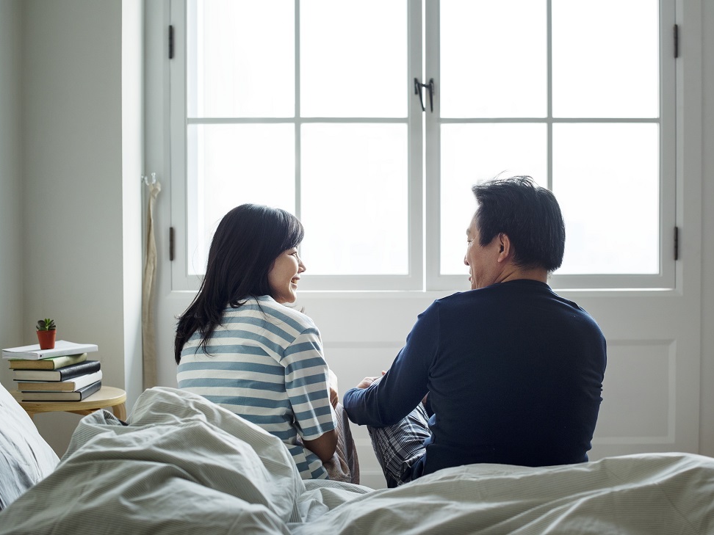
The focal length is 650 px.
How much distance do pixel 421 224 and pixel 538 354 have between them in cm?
145

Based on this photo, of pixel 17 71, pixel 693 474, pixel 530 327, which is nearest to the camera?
pixel 693 474

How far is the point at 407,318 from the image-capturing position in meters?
2.62

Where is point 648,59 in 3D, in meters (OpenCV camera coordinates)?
(1.24, -0.88, 2.72)

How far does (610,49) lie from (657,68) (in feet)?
0.71

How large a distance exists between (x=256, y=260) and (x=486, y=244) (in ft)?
1.85

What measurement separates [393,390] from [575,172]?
5.42ft

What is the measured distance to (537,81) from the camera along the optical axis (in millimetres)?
2706

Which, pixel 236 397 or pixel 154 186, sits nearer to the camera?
pixel 236 397

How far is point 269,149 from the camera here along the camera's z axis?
2691 millimetres

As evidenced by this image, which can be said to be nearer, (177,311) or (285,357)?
(285,357)

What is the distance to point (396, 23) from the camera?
2690 millimetres

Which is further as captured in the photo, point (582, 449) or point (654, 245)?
point (654, 245)

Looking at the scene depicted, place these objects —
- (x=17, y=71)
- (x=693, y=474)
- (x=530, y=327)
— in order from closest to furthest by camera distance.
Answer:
(x=693, y=474) → (x=530, y=327) → (x=17, y=71)

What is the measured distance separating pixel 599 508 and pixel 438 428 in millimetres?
566

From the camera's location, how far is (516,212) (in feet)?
4.80

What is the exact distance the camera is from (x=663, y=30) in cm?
269

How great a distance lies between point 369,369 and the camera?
2623mm

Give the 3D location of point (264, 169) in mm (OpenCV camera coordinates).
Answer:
(-384, -410, 2693)

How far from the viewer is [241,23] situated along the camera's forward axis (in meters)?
2.68

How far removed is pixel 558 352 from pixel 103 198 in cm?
181

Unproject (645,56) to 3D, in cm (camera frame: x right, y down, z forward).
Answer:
(122, -90, 273)

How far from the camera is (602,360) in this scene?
1366 mm
